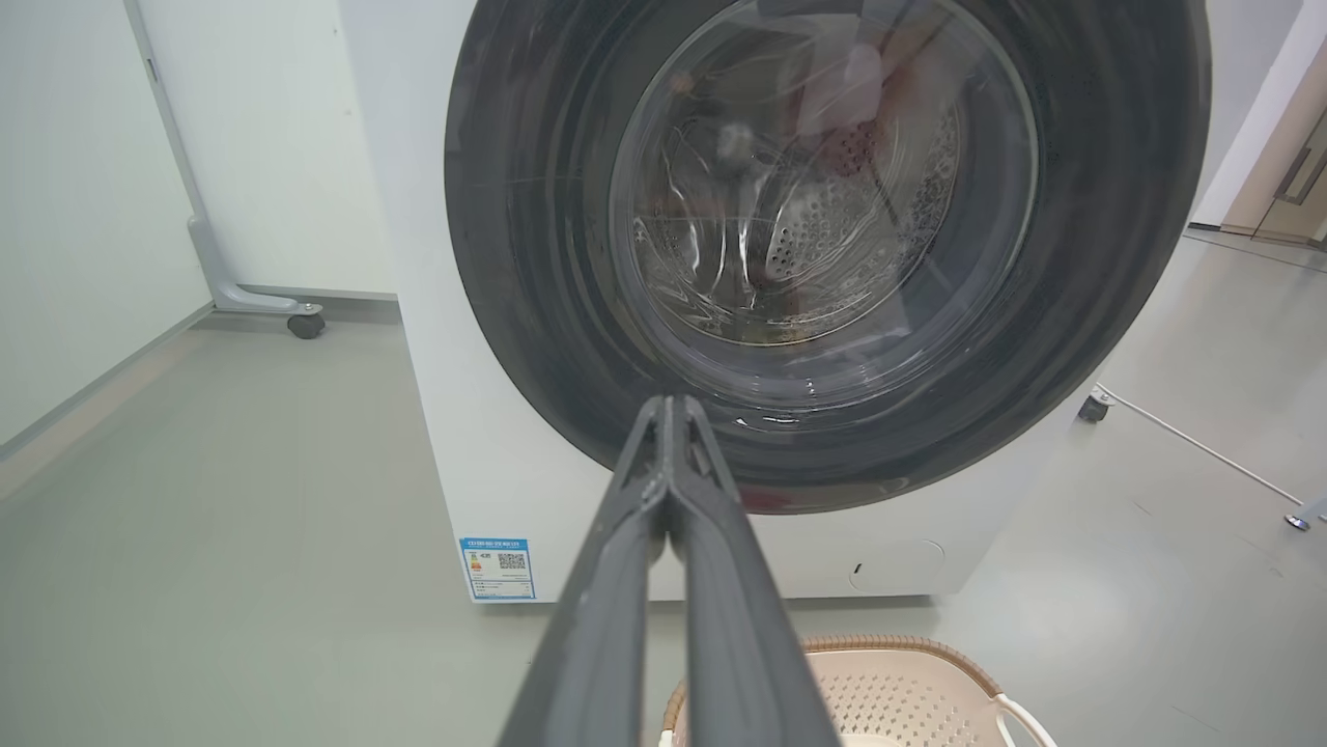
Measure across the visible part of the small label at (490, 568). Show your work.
True size ≈ 6.4 cm
Edge pixels: (466, 569), (530, 567)
Apparent size = √((530 − 466)² + (569 − 567)²) = 64 px
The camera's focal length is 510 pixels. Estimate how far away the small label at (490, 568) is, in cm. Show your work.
Distance from the camera = focal length × true size / apparent size = 510 × 6.4 / 64 = 51.0 cm
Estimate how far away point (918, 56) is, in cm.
30.8
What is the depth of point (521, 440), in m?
0.42
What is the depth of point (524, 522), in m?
0.48
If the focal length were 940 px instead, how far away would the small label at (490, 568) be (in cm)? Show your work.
Distance from the camera = focal length × true size / apparent size = 940 × 6.4 / 64 = 94.0 cm
